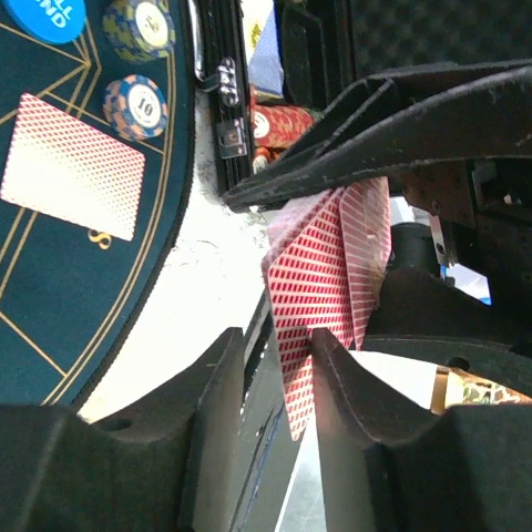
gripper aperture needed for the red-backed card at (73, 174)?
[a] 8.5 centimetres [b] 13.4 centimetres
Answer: [a]
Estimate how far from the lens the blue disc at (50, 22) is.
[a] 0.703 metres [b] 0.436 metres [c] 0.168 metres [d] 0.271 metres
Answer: [d]
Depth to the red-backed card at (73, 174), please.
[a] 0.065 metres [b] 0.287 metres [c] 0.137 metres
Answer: [b]
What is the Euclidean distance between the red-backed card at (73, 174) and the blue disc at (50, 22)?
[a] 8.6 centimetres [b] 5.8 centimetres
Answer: [a]
